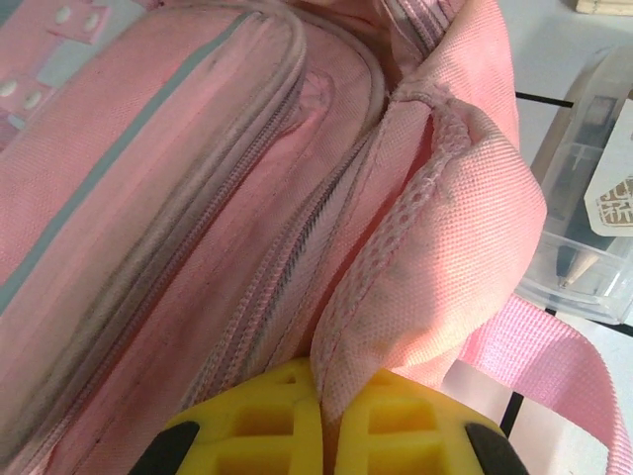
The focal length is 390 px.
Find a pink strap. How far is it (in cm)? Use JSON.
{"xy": [524, 348], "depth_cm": 11.8}
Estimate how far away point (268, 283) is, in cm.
9.0
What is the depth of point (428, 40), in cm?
12.6
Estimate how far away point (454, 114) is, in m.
0.09
